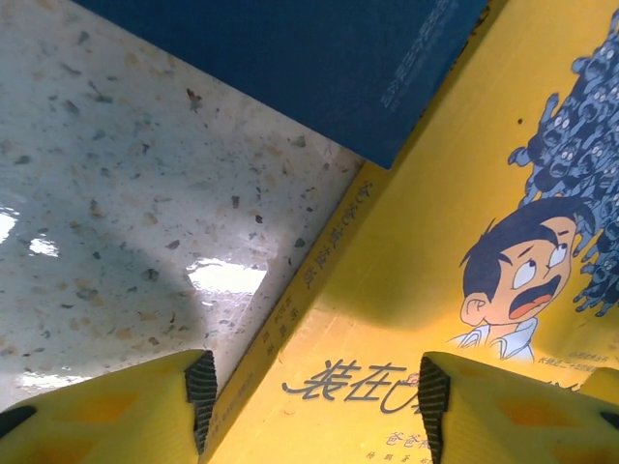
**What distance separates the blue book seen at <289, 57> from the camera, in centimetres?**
7.2 centimetres

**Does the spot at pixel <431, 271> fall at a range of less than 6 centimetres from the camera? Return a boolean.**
false

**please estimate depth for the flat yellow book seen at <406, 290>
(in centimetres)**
9.8 centimetres

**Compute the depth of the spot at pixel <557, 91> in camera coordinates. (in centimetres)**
8.5 centimetres

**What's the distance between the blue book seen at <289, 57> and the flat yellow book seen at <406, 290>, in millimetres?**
62 millimetres

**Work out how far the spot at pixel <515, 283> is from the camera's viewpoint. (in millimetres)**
110 millimetres

